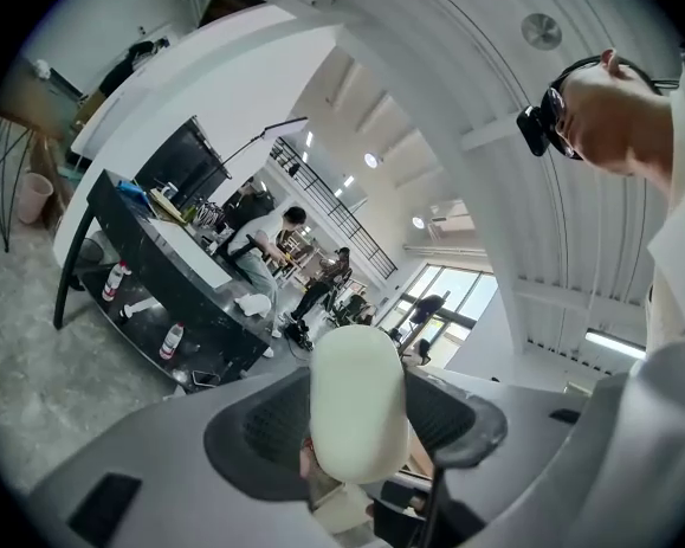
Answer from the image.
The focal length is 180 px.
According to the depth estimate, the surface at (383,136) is 5.5 m from the camera.
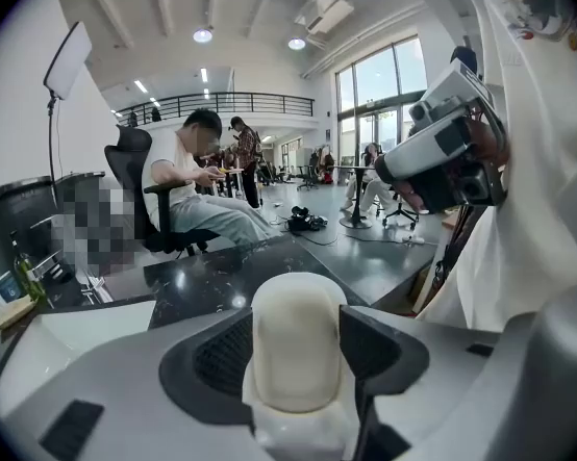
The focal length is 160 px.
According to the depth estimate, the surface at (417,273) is 1.1 m from the camera.
